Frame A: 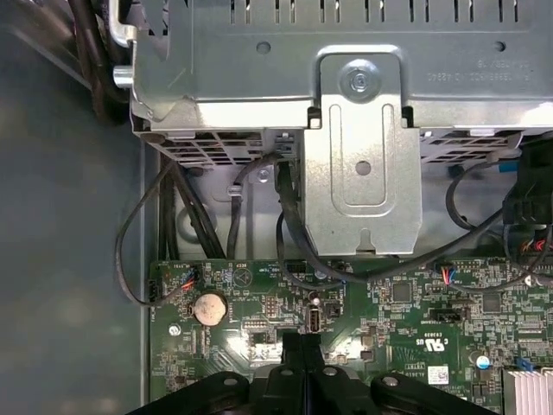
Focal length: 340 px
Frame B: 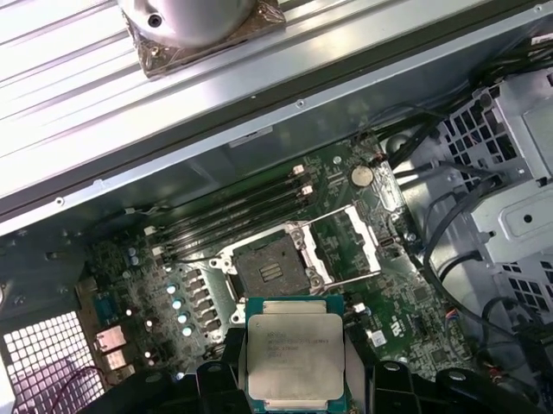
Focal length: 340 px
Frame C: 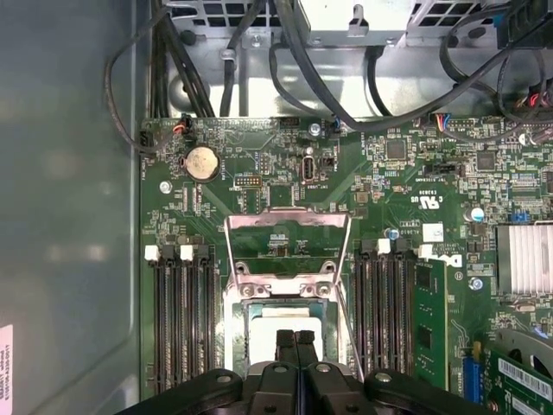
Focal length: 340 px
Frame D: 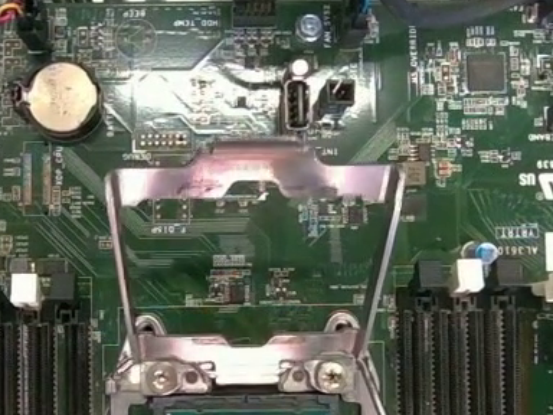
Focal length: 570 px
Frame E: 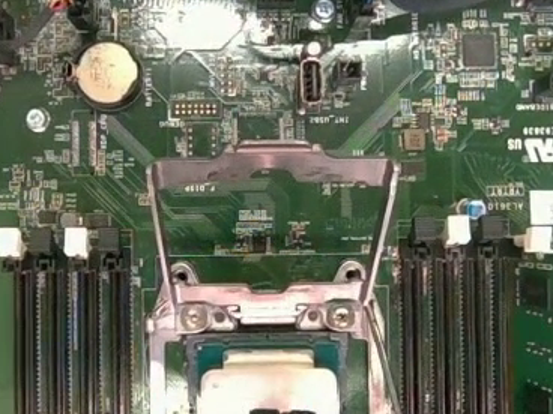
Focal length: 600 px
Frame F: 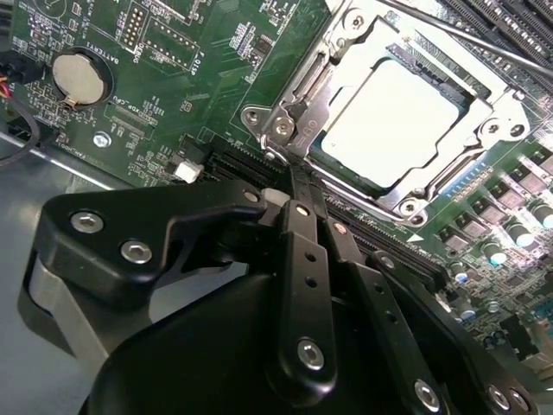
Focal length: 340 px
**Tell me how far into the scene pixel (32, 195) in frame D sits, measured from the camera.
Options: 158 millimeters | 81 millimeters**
158 millimeters

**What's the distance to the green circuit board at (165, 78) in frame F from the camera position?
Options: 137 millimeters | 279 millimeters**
137 millimeters

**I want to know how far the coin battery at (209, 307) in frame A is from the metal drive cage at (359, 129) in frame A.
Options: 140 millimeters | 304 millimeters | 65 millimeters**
140 millimeters

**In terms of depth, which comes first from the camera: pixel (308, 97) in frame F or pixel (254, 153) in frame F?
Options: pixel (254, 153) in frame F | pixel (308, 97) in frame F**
pixel (308, 97) in frame F

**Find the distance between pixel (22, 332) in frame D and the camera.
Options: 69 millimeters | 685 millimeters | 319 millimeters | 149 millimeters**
149 millimeters

